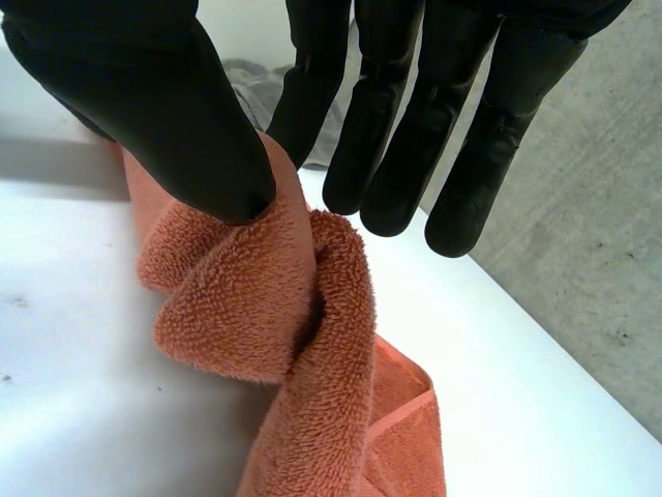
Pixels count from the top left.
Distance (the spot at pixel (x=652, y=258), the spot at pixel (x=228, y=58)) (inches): 30.4
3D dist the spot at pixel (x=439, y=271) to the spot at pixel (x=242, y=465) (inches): 16.9
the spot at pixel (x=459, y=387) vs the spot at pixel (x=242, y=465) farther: spot at pixel (x=459, y=387)
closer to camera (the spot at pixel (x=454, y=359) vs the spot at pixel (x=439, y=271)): spot at pixel (x=454, y=359)
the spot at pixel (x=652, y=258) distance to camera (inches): 22.3
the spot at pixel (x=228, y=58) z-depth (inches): 30.4
